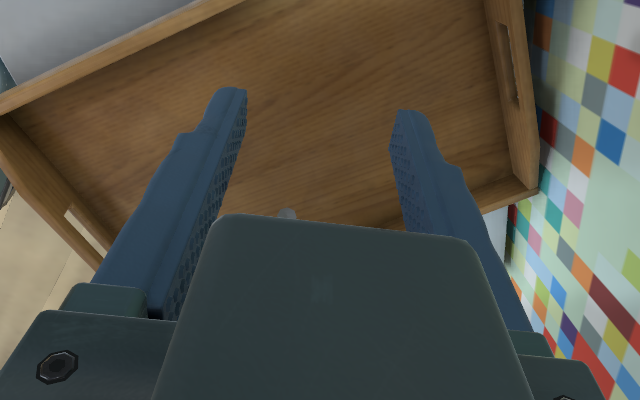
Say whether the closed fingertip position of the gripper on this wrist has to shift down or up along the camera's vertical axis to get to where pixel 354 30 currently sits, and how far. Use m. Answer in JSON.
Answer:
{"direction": "up", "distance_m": 0.123}

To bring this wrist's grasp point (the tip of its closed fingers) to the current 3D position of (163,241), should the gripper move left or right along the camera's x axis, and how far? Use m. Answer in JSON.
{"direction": "left", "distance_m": 0.032}

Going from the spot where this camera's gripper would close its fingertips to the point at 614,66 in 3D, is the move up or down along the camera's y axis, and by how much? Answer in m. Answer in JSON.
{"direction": "up", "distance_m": 0.069}

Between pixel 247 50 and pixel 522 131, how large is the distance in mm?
272

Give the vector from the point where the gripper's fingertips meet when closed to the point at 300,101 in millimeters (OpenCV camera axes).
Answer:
(-19, -66, 269)

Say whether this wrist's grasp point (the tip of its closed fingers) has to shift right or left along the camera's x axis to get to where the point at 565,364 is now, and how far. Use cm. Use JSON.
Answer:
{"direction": "right", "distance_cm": 3.6}

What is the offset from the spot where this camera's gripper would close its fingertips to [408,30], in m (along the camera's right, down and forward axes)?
(0.081, -0.125, 0.242)

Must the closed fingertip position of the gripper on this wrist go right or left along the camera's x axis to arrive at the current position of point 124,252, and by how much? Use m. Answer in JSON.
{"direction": "left", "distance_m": 0.038}

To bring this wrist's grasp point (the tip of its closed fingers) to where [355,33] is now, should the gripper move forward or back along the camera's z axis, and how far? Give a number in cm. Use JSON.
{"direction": "forward", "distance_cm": 23.9}

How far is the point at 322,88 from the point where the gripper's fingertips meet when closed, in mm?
275

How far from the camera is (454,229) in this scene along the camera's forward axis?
0.106 metres

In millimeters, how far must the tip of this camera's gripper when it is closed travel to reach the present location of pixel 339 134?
297

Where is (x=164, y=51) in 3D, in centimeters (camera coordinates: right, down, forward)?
(-13.8, -13.2, 39.6)

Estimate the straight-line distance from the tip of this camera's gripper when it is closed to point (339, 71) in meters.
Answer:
0.273

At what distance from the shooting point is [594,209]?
1.289 feet

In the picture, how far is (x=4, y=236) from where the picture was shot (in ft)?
4.387

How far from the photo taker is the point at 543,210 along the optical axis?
486 millimetres

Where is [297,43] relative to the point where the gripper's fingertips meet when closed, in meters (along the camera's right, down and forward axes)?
(-0.021, -0.112, 0.238)

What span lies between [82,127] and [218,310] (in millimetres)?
451

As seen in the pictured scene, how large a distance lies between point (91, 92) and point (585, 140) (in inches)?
17.38
